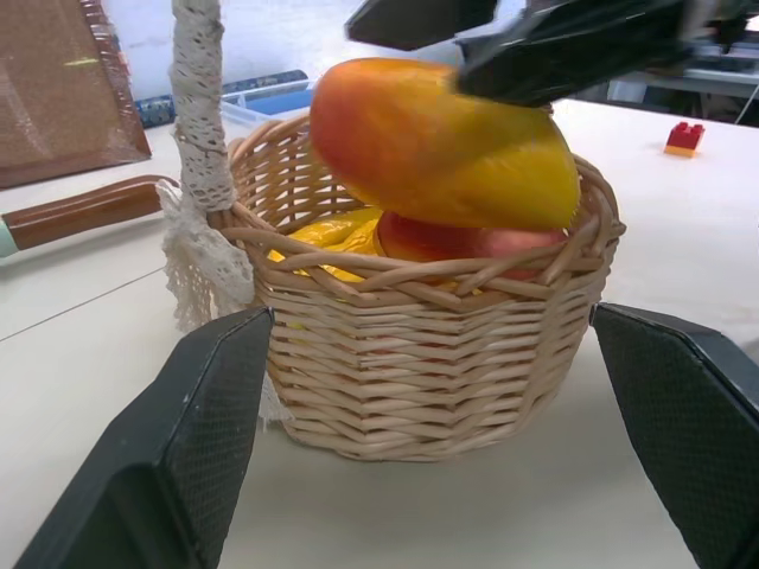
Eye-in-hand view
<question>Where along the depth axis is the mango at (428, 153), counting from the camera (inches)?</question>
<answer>Estimated at 6.3 in.</answer>
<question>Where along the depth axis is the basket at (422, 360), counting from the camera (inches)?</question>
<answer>Estimated at 6.5 in.</answer>
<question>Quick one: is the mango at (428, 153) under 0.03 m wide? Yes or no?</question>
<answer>No</answer>
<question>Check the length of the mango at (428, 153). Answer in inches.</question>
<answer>Best guess, 3.8 in.</answer>
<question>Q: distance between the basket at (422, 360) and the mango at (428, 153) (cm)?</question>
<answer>Close to 7.2 cm.</answer>
